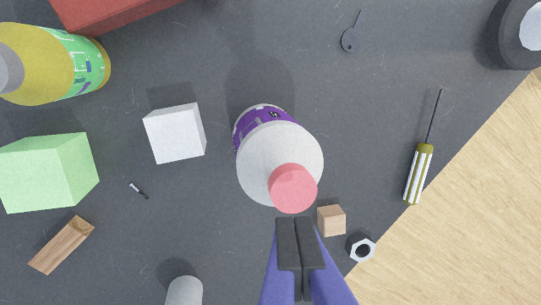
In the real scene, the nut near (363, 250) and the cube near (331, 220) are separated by 0.086 m, point to point.
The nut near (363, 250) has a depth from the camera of 0.368 m.
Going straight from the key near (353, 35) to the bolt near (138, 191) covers 0.275 m.
